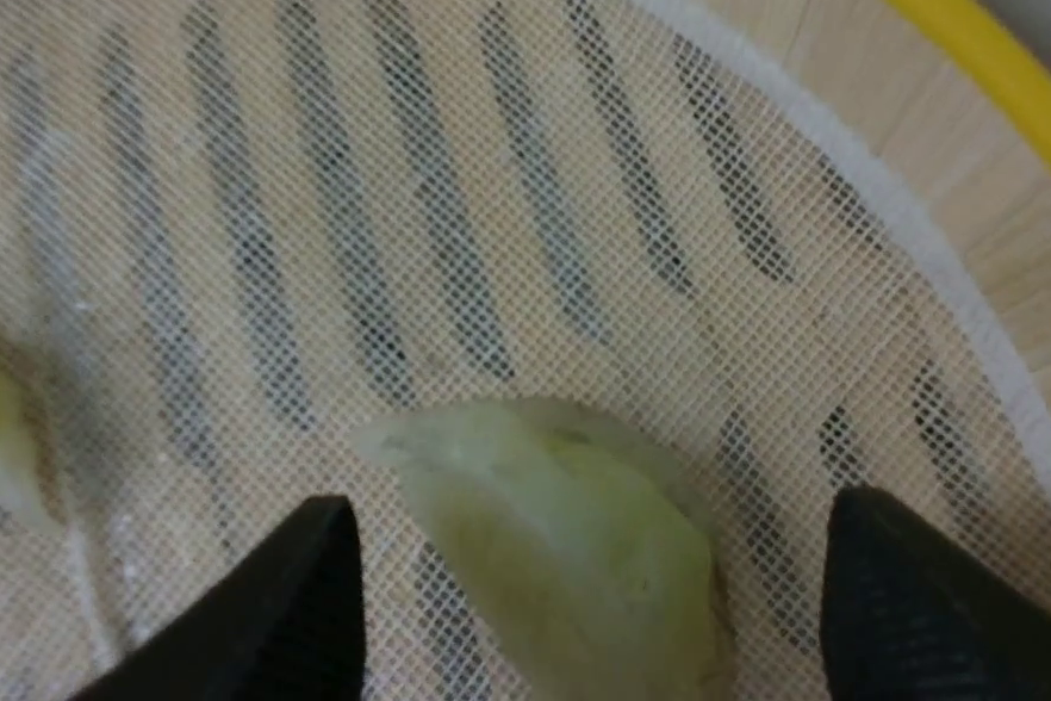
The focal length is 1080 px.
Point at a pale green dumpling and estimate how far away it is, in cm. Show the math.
Pixel: (555, 506)
Endpoints: (479, 610), (677, 467)
Size in pixels = √((677 − 479)² + (610 − 467)²) = 244 px
Actual size ≈ 3.0 cm
Depth = focal length × actual size / size in pixels = 1080 × 3.0 / 244 = 13.3 cm
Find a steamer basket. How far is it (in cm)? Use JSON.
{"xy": [333, 138], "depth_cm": 14.9}
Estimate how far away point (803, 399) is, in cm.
13.6
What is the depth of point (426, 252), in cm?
14.4
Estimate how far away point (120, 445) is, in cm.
14.1
